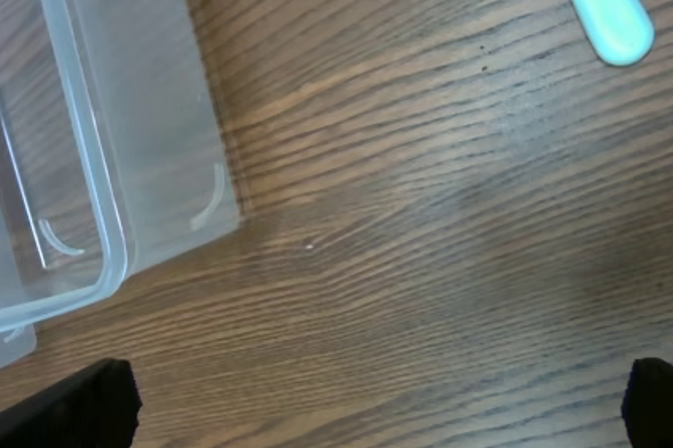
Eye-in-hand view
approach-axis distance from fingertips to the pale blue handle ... 15 cm.
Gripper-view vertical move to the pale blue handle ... Up.
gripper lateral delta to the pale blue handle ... Right by 9 cm.
